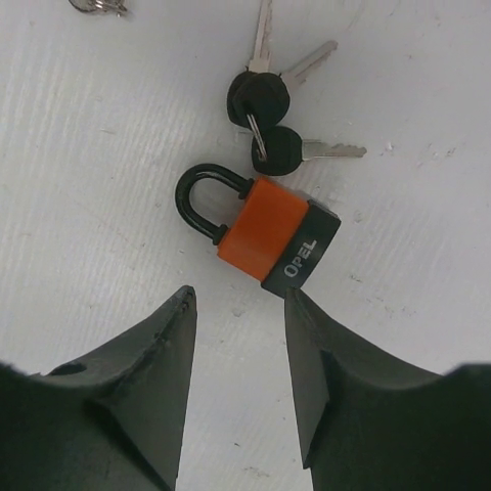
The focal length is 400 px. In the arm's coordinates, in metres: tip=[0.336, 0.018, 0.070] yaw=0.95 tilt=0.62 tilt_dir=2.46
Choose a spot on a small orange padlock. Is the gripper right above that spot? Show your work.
Small orange padlock: at (278, 239)
Spot straight below the gripper: (238, 268)
Error right in the image ≈ 0.017 m
Error up in the image ≈ 0.014 m
Image right, in the arm's axes = (cos(yaw), sin(yaw)) = (cos(0.95), sin(0.95)) = (0.582, 0.813)
Image up, in the arm's axes = (-sin(yaw), cos(yaw)) = (-0.813, 0.582)
Move = error right × image right + error up × image up = 0.017 × (0.582, 0.813) + 0.014 × (-0.813, 0.582) = (-0.001, 0.022) m
Target = tip + move = (0.336, 0.018) + (-0.001, 0.022) = (0.335, 0.040) m
Length of the move = √((-0.001)² + 0.022²) = 0.022 m
Lined up (within 0.02 m)? 0.022 ≥ 0.02, so no
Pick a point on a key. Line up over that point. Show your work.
Key: at (287, 150)
Spot straight below the gripper: (238, 268)
Error right in the image ≈ 0.022 m
Error up in the image ≈ 0.052 m
Image right, in the arm's axes = (cos(yaw), sin(yaw)) = (cos(0.95), sin(0.95)) = (0.582, 0.813)
Image up, in the arm's axes = (-sin(yaw), cos(yaw)) = (-0.813, 0.582)
Move = error right × image right + error up × image up = 0.022 × (0.582, 0.813) + 0.052 × (-0.813, 0.582) = (-0.029, 0.048) m
Target = tip + move = (0.336, 0.018) + (-0.029, 0.048) = (0.307, 0.066) m
Length of the move = √((-0.029)² + 0.048²) = 0.056 m
Lined up before the move (within 0.02 m)? 0.056 ≥ 0.02, so no
